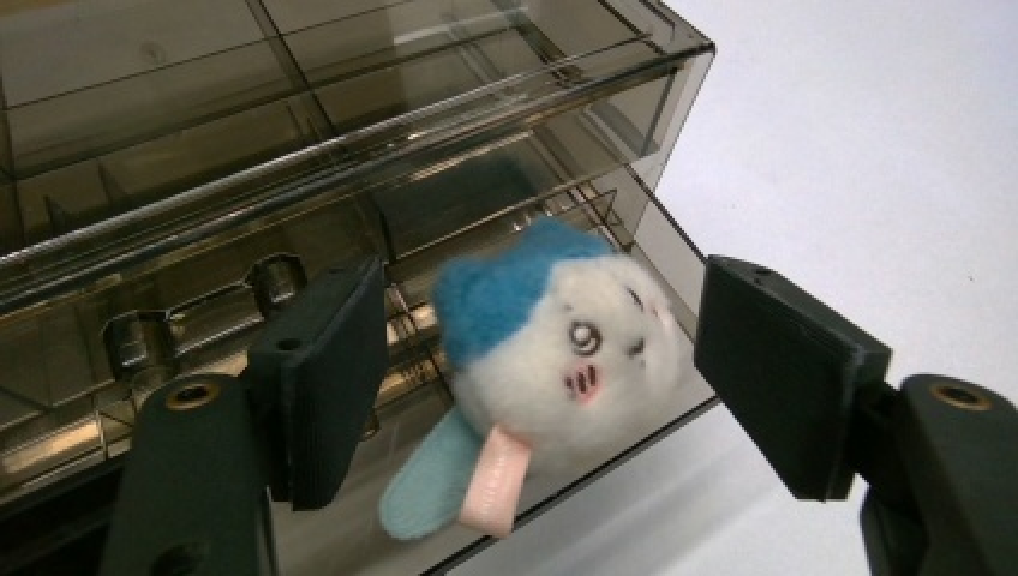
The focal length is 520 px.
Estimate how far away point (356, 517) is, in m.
0.156
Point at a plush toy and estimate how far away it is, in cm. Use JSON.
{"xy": [563, 342], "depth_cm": 10.8}
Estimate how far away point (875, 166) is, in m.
0.243
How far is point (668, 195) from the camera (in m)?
0.226
